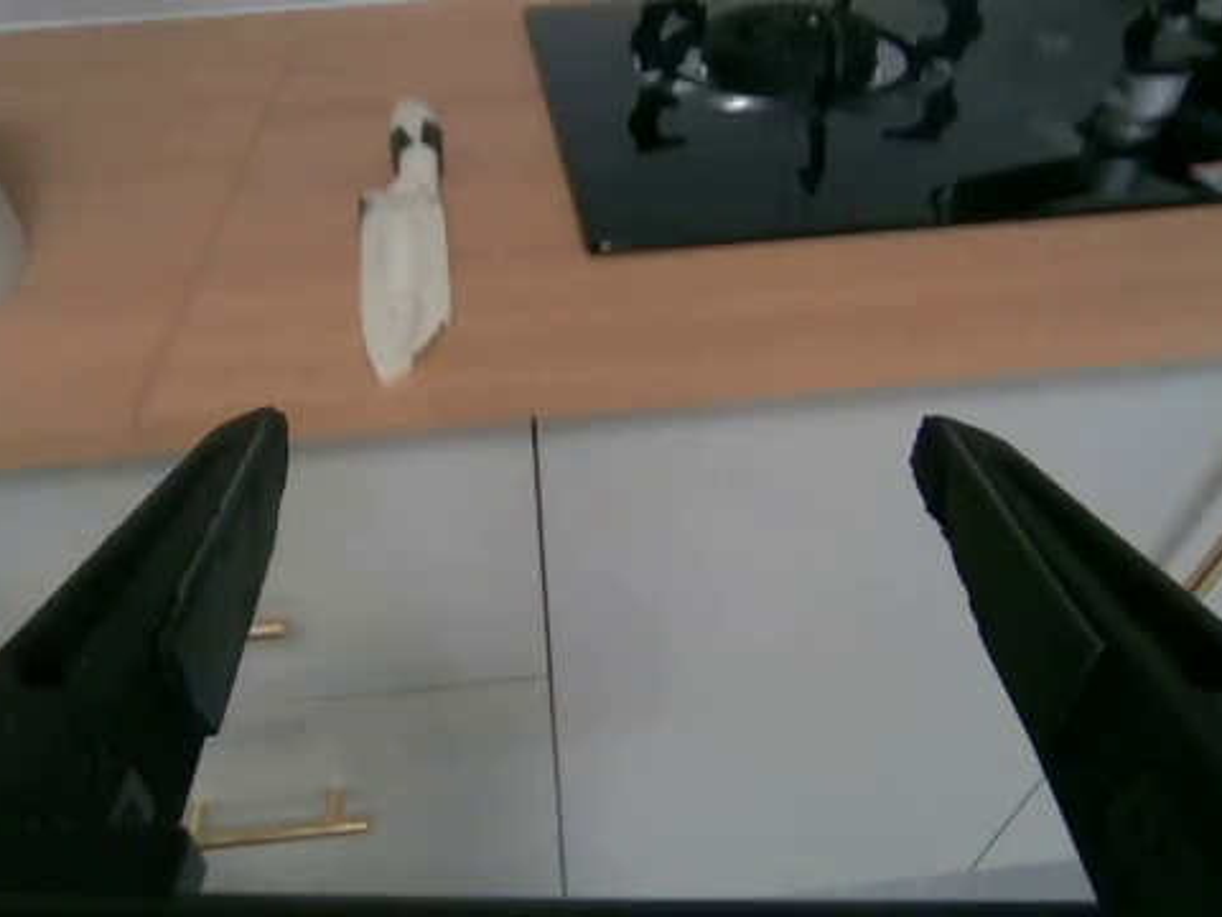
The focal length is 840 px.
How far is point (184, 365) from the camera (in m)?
0.35
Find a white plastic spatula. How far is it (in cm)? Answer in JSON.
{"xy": [406, 225], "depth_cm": 39.8}
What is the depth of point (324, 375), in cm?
34.9
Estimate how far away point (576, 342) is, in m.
0.36
